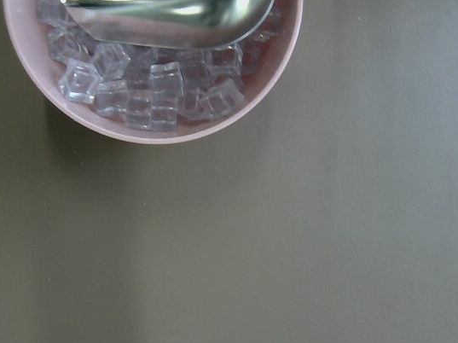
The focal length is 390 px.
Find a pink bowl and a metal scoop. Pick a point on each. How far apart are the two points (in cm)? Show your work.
Pink bowl: pixel (27, 33), depth: about 27.5 cm
Metal scoop: pixel (173, 16), depth: about 25.9 cm
Gap in the image plane: about 10.2 cm
Depth gap = 27.5 - 25.9 = 1.6 cm
Straight-line distance = sqrt(gap in the image plane^2 + depth gap^2) = sqrt(10.2^2 + 1.6^2) = 10.3 cm
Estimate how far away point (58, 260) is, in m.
0.356
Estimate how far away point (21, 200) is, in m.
0.355
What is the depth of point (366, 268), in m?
0.363
